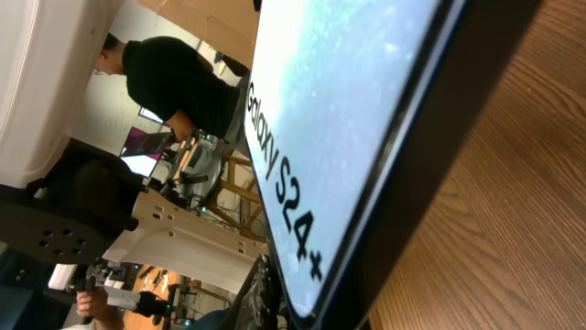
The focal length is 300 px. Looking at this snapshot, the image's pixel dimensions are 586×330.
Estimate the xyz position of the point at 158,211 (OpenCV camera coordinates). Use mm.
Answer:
(-130, 47, 292)

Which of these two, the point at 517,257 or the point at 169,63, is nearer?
the point at 517,257

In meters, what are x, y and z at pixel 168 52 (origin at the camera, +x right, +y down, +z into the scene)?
(-0.569, -0.520, 1.386)

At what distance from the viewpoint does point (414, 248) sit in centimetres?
41.4

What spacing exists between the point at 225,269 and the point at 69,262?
0.149 metres

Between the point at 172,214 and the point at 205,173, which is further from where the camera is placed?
the point at 205,173

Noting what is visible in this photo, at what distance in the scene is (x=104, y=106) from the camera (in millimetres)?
3089

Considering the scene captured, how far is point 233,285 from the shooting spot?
35.4 cm

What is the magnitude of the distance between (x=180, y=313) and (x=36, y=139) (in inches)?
52.53

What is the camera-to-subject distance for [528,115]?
1.159 feet

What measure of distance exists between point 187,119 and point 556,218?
4.499 ft

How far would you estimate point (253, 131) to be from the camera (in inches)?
3.36

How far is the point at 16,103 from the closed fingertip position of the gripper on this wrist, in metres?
0.214

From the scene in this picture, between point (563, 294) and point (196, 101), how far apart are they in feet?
4.665

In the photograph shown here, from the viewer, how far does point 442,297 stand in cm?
35.7

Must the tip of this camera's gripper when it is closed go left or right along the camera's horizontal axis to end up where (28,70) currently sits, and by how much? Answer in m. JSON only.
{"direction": "left", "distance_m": 0.160}

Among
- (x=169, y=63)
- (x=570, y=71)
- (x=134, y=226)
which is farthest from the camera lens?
(x=169, y=63)

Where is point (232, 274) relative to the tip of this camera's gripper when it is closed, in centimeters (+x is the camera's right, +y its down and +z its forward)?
(-6.7, 9.4, 24.9)

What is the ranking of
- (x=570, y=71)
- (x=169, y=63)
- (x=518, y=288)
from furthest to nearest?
(x=169, y=63)
(x=570, y=71)
(x=518, y=288)

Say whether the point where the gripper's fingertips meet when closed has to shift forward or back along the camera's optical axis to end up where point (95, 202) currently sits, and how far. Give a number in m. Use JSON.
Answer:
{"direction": "forward", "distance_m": 0.158}

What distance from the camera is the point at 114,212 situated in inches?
10.24

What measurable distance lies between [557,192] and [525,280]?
0.096 metres

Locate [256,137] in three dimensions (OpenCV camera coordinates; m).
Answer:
(-0.009, -0.007, 0.081)

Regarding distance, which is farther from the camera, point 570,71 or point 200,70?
point 200,70

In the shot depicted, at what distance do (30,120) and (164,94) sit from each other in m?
1.244

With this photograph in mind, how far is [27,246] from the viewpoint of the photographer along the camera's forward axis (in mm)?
243

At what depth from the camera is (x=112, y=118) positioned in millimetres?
3130
